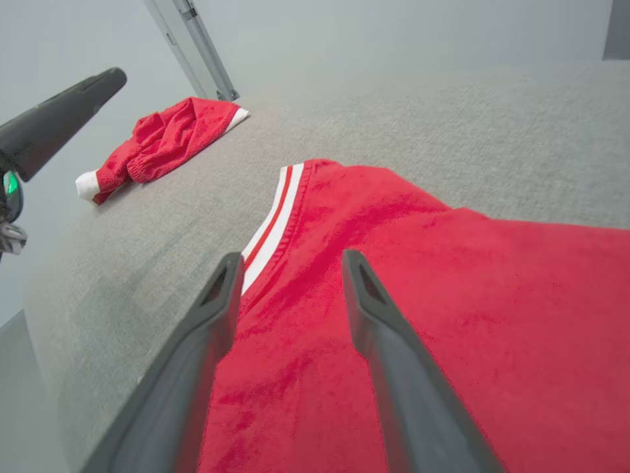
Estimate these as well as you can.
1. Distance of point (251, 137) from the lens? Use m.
0.371
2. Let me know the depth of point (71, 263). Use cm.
34.1
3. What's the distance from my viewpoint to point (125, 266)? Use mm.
285
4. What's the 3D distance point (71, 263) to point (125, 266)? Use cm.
11.8
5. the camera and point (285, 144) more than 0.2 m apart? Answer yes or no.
yes
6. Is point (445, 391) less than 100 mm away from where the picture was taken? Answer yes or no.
yes
